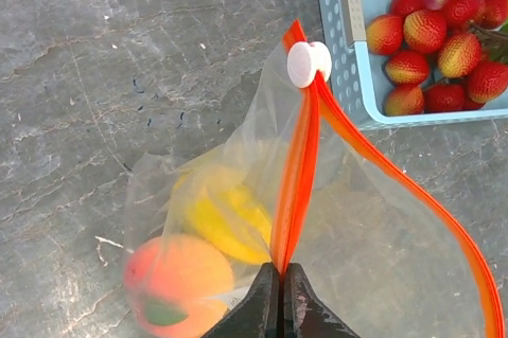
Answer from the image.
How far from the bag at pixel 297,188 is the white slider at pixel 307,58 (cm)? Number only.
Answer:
4.8
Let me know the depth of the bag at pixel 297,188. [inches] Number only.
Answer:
5.7
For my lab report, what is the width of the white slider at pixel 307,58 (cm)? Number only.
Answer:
1.7
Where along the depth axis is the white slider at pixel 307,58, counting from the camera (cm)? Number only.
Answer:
15.0
